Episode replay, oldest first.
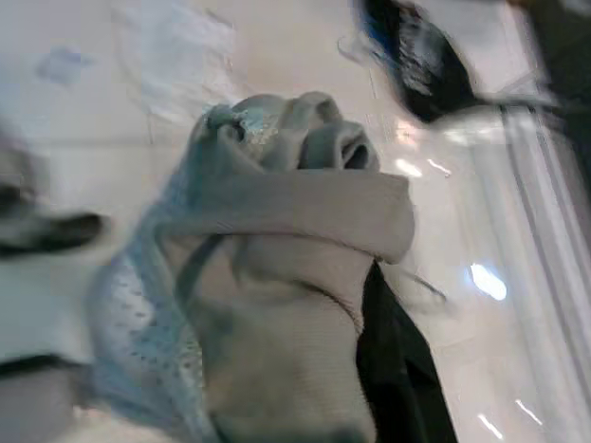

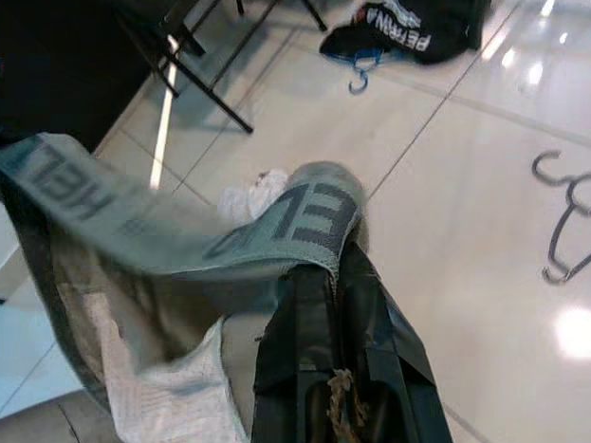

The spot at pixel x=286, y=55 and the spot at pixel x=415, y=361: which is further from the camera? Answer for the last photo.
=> The spot at pixel x=286, y=55.
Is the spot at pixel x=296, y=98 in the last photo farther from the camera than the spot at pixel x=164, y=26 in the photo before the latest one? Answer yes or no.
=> Yes.
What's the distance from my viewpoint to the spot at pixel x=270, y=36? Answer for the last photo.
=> 1250 mm.
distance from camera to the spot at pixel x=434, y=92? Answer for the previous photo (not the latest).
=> 976 mm.
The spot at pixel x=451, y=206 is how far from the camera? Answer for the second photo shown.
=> 782 mm.
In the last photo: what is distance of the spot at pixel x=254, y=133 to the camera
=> 1111 mm.
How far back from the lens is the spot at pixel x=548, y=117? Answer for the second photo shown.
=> 759 mm.
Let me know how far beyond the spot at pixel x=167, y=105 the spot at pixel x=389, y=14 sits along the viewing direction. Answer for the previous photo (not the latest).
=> 209 mm.
